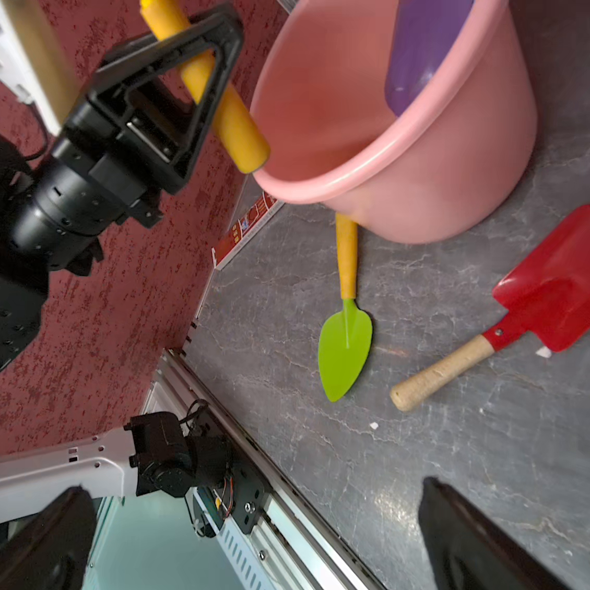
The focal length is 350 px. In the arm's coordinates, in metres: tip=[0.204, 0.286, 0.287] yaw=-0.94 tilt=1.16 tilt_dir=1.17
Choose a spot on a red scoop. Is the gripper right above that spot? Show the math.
Red scoop: pixel (581, 276)
Going straight down, the gripper lands at: (542, 496)
Offset right in the image ≈ 0.067 m
Offset up in the image ≈ 0.139 m
Image right, in the arm's axes = (cos(yaw), sin(yaw)) = (cos(-0.94), sin(-0.94)) = (0.590, -0.808)
Image up, in the arm's axes = (-sin(yaw), cos(yaw)) = (0.808, 0.590)
Move = offset right × image right + offset up × image up = 0.067 × (0.590, -0.808) + 0.139 × (0.808, 0.590) = (0.152, 0.028) m
New position = tip + move = (0.204, 0.286) + (0.152, 0.028) = (0.356, 0.314) m
Length of the move = √(0.152² + 0.028²) = 0.155 m
Lined up (within 0.02 m)? 0.155 ≥ 0.02, so no
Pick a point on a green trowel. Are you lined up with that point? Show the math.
Green trowel: pixel (345, 347)
Going straight down, the gripper lands at: (542, 496)
Offset right in the image ≈ -0.147 m
Offset up in the image ≈ 0.143 m
Image right, in the arm's axes = (cos(yaw), sin(yaw)) = (cos(-0.94), sin(-0.94)) = (0.590, -0.808)
Image up, in the arm's axes = (-sin(yaw), cos(yaw)) = (0.808, 0.590)
Move = offset right × image right + offset up × image up = -0.147 × (0.590, -0.808) + 0.143 × (0.808, 0.590) = (0.029, 0.203) m
New position = tip + move = (0.204, 0.286) + (0.029, 0.203) = (0.233, 0.489) m
Length of the move = √(0.029² + 0.203²) = 0.205 m
Lined up (within 0.02 m)? 0.205 ≥ 0.02, so no
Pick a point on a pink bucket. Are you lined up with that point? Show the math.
Pink bucket: pixel (435, 179)
Going straight down, the gripper lands at: (542, 496)
Offset right in the image ≈ 0.019 m, ignoring height (the point only appears left of the landing spot because of the viewpoint)
Offset up in the image ≈ 0.197 m
Image right, in the arm's axes = (cos(yaw), sin(yaw)) = (cos(-0.94), sin(-0.94)) = (0.590, -0.808)
Image up, in the arm's axes = (-sin(yaw), cos(yaw)) = (0.808, 0.590)
Move = offset right × image right + offset up × image up = 0.019 × (0.590, -0.808) + 0.197 × (0.808, 0.590) = (0.170, 0.101) m
New position = tip + move = (0.204, 0.286) + (0.170, 0.101) = (0.374, 0.387) m
Length of the move = √(0.170² + 0.101²) = 0.198 m
Lined up (within 0.02 m)? 0.198 ≥ 0.02, so no
